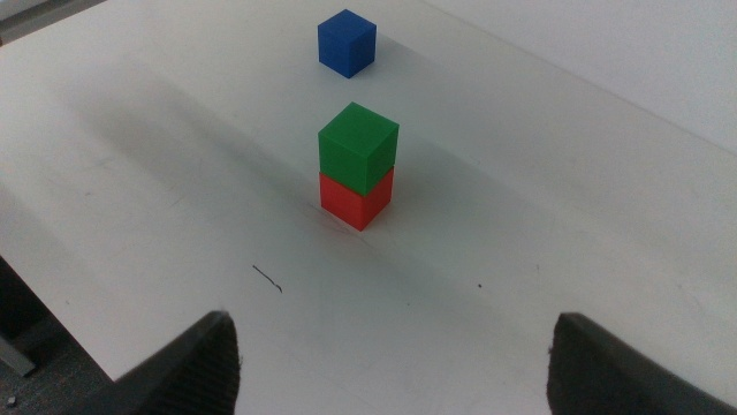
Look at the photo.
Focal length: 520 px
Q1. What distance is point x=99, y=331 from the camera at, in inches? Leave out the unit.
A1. 16.9

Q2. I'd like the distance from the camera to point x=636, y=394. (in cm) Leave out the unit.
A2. 8.6

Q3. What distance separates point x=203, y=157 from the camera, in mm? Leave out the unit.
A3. 551

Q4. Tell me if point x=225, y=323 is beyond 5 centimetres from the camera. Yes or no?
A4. Yes.

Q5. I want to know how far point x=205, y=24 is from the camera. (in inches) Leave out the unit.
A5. 27.4

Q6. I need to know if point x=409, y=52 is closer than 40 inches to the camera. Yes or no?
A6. Yes.

